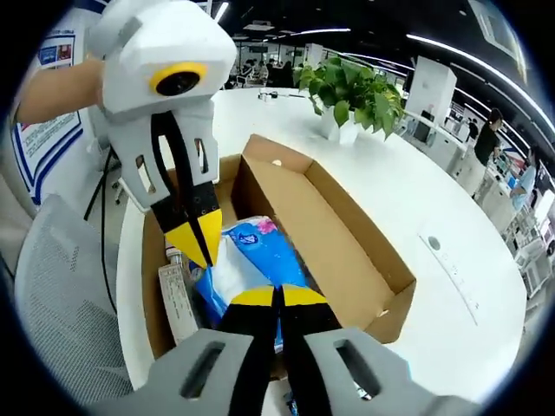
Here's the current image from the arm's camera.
The z-distance from the camera to the spot at (151, 304) is 12 centimetres.
A string stretched from the spot at (340, 145) to the spot at (269, 142) would measure 36 centimetres.
The spot at (427, 143) lies at roughly 316 centimetres from the camera.
Of the spot at (296, 263) and the spot at (269, 142), the more remote from the camera is the spot at (269, 142).
The range from the camera to the spot at (398, 308) is 14 centimetres.
Relative to the camera, the spot at (340, 145) sits at a depth of 57 centimetres.
The picture puts the spot at (379, 156) at a depth of 55 centimetres.
